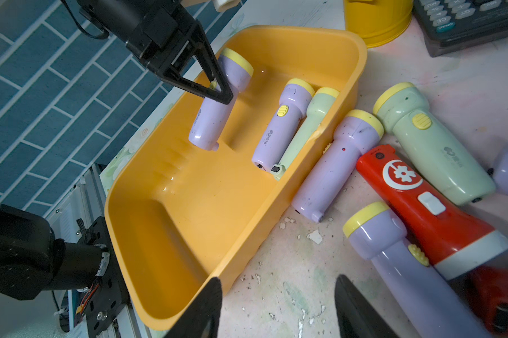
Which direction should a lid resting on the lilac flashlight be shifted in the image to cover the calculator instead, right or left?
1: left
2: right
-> 2
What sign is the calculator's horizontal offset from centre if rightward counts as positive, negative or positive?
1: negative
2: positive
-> 2
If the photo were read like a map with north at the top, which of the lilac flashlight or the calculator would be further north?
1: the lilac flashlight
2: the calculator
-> 2
